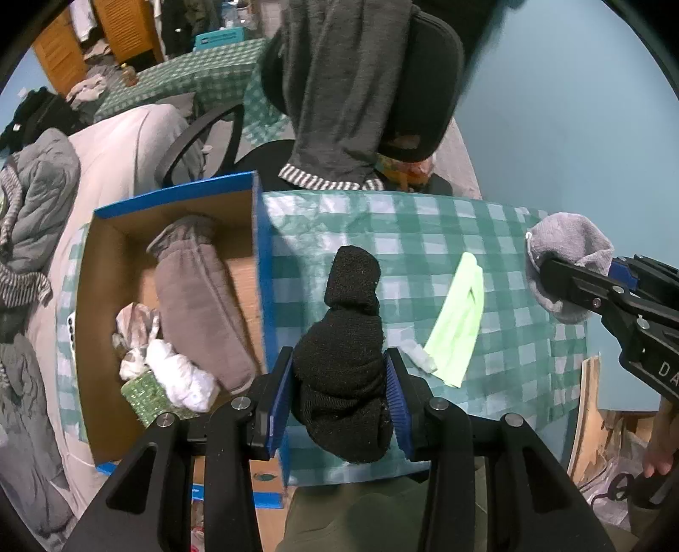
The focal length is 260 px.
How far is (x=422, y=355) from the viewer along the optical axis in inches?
11.38

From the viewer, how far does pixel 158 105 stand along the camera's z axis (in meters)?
0.73

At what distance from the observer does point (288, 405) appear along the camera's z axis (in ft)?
0.31

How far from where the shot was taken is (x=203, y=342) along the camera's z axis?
0.820 ft

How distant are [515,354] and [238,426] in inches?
15.41

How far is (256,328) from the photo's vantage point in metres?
0.29

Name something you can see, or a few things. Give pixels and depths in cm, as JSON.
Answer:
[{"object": "grey-brown folded garment", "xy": [199, 306], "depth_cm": 25.3}, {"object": "green checked cloth", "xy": [424, 238], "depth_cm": 34.6}, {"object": "rolled black sock", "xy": [343, 361], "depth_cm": 9.4}, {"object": "white knotted cloth", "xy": [182, 378], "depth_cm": 21.5}, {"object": "blue cardboard box", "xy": [259, 263], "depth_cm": 21.0}]

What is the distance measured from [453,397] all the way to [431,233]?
0.23 metres

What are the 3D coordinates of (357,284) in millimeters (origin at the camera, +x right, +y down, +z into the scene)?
(7, -1, 97)

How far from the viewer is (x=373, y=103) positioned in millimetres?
453

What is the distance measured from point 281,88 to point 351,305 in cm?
62.9

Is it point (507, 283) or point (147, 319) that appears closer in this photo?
point (147, 319)

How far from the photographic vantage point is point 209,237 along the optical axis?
0.28 metres

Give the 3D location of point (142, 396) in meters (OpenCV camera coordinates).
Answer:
(-0.219, 0.123, 0.210)

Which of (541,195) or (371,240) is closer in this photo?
(371,240)

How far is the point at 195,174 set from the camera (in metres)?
1.06

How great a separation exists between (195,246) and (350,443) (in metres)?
0.26

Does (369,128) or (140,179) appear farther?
(140,179)
